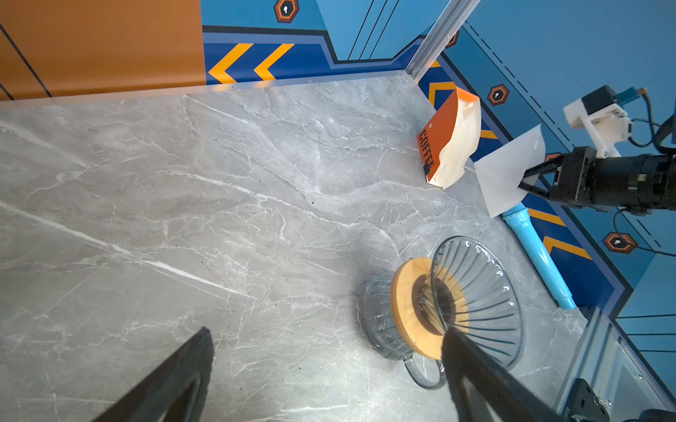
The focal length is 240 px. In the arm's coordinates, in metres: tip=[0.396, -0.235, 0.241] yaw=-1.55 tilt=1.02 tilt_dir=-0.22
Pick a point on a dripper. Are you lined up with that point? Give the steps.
Dripper: at (476, 292)
Going straight down, the gripper lands at: (258, 347)
Error right in the image ≈ 0.212 m
Error up in the image ≈ 0.046 m
Image right, in the arm's axes = (cos(yaw), sin(yaw)) = (cos(-1.55), sin(-1.55)) = (0.021, -1.000)
Image up, in the arm's axes = (-sin(yaw), cos(yaw)) = (1.000, 0.021)
Move = error right × image right + error up × image up = 0.212 × (0.021, -1.000) + 0.046 × (1.000, 0.021) = (0.050, -0.211) m
New position = tip + move = (0.396, -0.235) + (0.050, -0.211) = (0.446, -0.446) m
Distance to move = √(0.050² + (-0.211)²) = 0.217 m
Lined up (within 0.02 m)? 0.217 ≥ 0.02, so no
